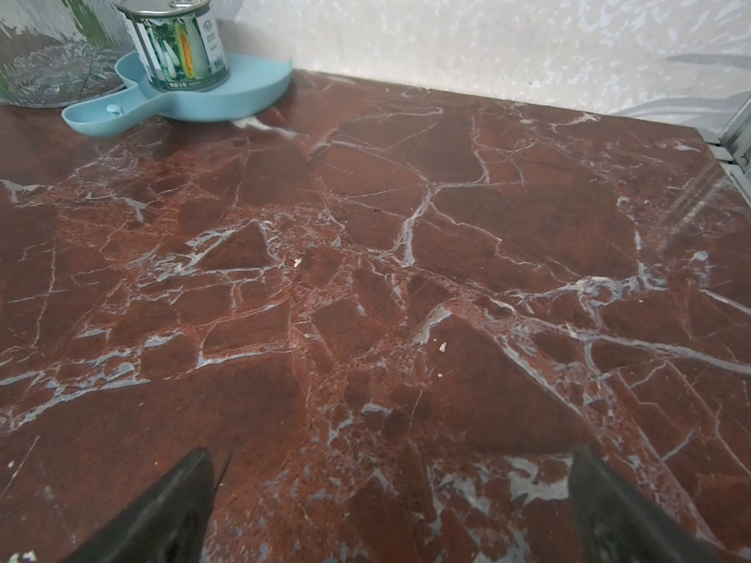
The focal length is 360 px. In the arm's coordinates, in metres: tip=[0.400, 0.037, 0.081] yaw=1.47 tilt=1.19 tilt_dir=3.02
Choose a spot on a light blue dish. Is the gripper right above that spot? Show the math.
Light blue dish: at (223, 96)
Where the gripper would land: (378, 513)
Error right in the picture: about -0.137 m
Error up in the picture: about 0.266 m
Picture right, in the arm's axes = (cos(yaw), sin(yaw)) = (cos(1.47), sin(1.47)) = (0.101, 0.995)
Picture up, in the arm's axes = (-sin(yaw), cos(yaw)) = (-0.995, 0.101)
Move = error right * picture right + error up * picture up = -0.137 * (0.101, 0.995) + 0.266 * (-0.995, 0.101) = (-0.279, -0.109) m
Goal = tip + move = (0.400, 0.037) + (-0.279, -0.109) = (0.121, -0.072) m
Length of the move = sqrt((-0.279)^2 + (-0.109)^2) = 0.300 m
Lined up (within 0.02 m)? 0.300 >= 0.02, so no
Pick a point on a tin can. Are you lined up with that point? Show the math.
Tin can: at (178, 39)
Where the gripper would land: (378, 513)
Error right in the picture: about -0.181 m
Error up in the picture: about 0.304 m
Picture right, in the arm's axes = (cos(yaw), sin(yaw)) = (cos(1.47), sin(1.47)) = (0.101, 0.995)
Picture up, in the arm's axes = (-sin(yaw), cos(yaw)) = (-0.995, 0.101)
Move = error right * picture right + error up * picture up = -0.181 * (0.101, 0.995) + 0.304 * (-0.995, 0.101) = (-0.321, -0.149) m
Goal = tip + move = (0.400, 0.037) + (-0.321, -0.149) = (0.079, -0.112) m
Length of the move = sqrt((-0.321)^2 + (-0.149)^2) = 0.354 m
Lined up (within 0.02 m)? 0.354 >= 0.02, so no
